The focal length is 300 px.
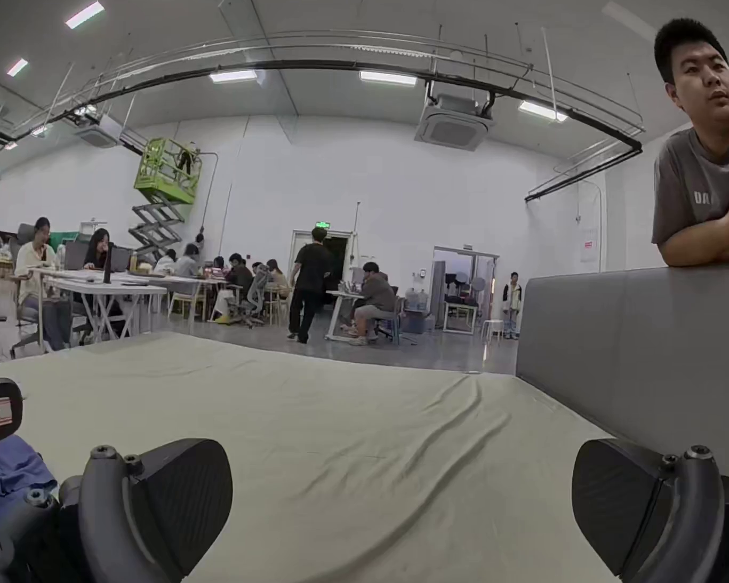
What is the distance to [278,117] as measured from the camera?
19.763 ft

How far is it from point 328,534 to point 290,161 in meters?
7.964

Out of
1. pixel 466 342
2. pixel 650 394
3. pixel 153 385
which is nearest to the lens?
pixel 650 394

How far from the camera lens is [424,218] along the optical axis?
7.118m

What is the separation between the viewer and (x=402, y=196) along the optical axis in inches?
280.71

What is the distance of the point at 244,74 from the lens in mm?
5101

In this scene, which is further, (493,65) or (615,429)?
(493,65)

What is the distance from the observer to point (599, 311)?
2.561 ft

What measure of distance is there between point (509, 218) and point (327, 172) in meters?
4.747

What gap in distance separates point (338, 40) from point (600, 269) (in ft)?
24.721

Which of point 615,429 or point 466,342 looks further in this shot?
point 466,342

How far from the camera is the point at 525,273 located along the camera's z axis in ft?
23.011

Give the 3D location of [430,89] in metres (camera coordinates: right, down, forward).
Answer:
(0.830, -2.799, 3.530)

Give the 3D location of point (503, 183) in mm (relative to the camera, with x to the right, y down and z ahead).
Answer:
(3567, -2859, 7007)

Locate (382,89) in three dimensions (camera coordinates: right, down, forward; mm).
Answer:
(285, -4488, 5779)

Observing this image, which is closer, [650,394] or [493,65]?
[650,394]

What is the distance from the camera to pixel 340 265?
23.649 ft

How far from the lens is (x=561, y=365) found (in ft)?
3.169

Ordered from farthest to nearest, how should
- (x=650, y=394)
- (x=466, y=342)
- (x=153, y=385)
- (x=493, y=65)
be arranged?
(x=466, y=342), (x=493, y=65), (x=153, y=385), (x=650, y=394)

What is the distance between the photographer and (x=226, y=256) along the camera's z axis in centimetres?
721.3

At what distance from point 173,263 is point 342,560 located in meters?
5.681

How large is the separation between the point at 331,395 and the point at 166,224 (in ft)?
24.920
